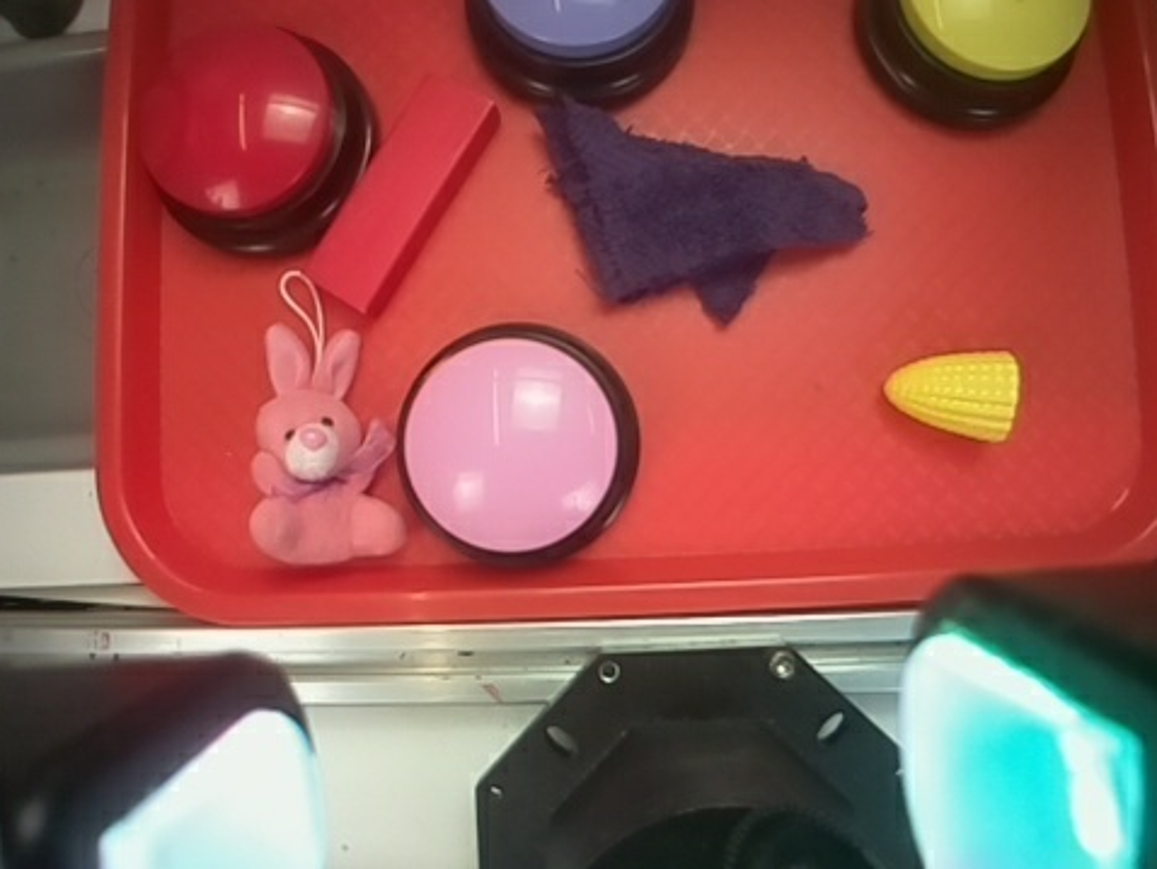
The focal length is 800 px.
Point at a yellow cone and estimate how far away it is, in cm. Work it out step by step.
Pixel: (962, 393)
Opposite edges: (887, 396), (1017, 396)
Apparent size = 1017 - 887 = 130 px
Physical size: about 4.3 cm
Distance from the camera = focal length * physical size / apparent size = 800 * 4.3 / 130 = 26.5 cm
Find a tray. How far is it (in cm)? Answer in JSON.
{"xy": [1037, 240], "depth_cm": 30.0}
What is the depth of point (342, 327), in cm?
29.8
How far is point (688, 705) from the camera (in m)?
0.273
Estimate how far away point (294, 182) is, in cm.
27.8
